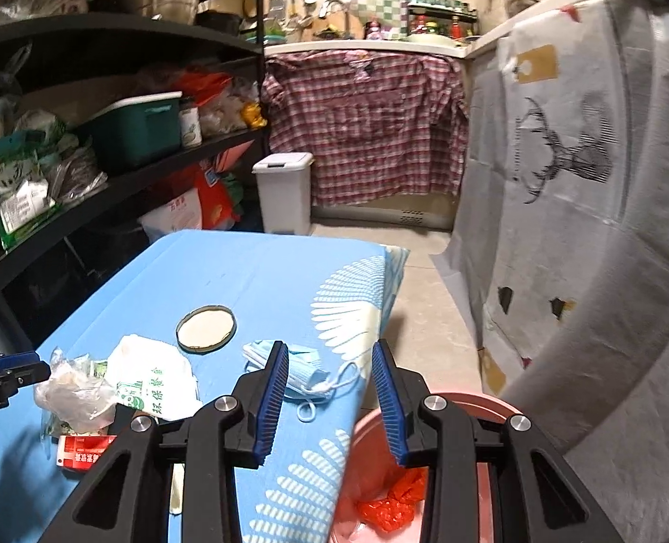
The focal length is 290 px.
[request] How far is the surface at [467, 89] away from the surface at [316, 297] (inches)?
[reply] 40.3 inches.
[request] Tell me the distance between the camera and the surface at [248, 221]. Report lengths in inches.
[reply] 44.9 inches.
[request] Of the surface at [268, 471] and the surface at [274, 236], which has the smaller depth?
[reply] The surface at [268, 471].
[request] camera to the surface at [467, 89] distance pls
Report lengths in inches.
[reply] 34.0 inches.
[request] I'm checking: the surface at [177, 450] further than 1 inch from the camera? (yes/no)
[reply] Yes.
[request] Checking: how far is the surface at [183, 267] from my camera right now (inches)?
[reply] 17.7 inches.
